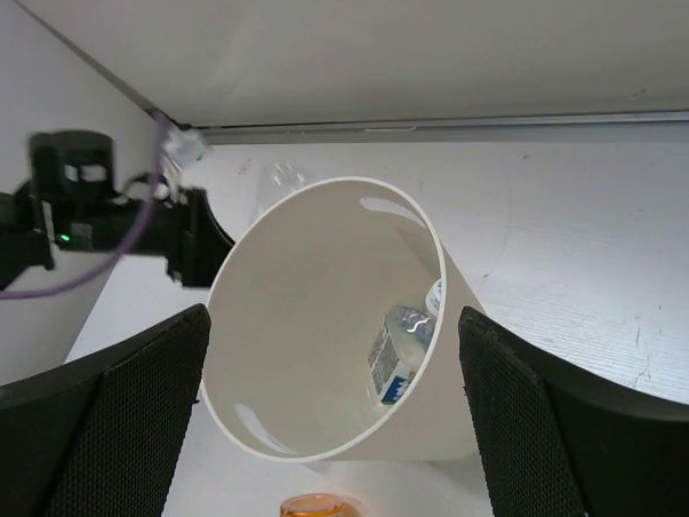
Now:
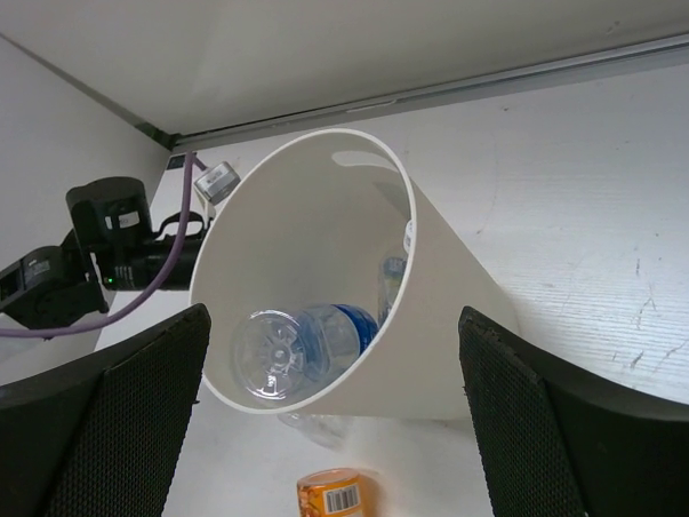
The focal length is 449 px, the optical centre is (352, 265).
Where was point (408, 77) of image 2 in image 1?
[430, 107]
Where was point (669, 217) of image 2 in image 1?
[672, 291]
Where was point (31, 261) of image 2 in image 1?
moved
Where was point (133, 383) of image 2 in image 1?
on the gripper
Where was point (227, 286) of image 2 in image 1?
[239, 313]
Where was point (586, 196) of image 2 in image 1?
[595, 257]
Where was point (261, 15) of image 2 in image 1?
[292, 28]
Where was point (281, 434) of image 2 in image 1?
hidden
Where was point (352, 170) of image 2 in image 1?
[377, 215]
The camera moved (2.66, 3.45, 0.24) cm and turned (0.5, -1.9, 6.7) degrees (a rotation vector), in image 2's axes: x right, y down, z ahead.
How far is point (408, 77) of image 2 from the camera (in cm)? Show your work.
In image 1: (430, 107)
Lens distortion: small
With the camera's turn undone = (430, 107) rotated by (-0.5, 1.9, -6.7) degrees = (426, 102)
Disparity in y = 102 - 77 = 25 px
Pixels from centre = 102 - 265 = -163 px
Depth = (focal length * move down - pixels from centre * move ahead) / disparity = (449 * 3.45 - (-163) * 0.24) / 25 = (1549.05 - (-39.12)) / 25 = 1588.17 / 25 = 63.5 cm
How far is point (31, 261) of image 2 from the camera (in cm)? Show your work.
In image 1: it moved, so can't triangulate
Depth by eye ≈ 43.1 cm
